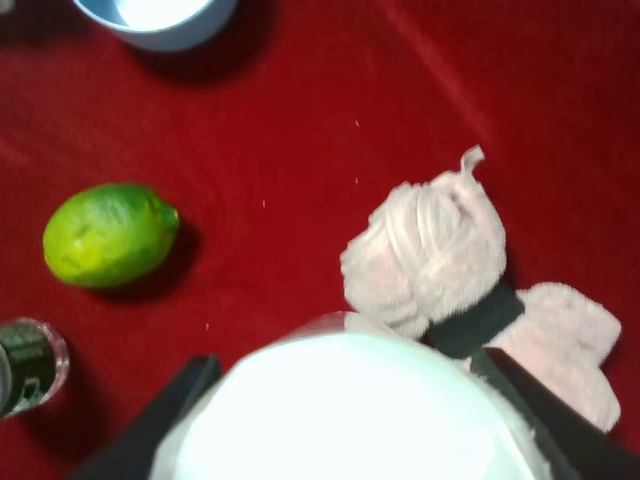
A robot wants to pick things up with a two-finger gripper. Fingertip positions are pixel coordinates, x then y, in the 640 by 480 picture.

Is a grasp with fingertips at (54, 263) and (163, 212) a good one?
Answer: No

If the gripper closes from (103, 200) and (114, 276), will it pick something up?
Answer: No

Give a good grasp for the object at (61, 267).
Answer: [[98, 176], [134, 297]]

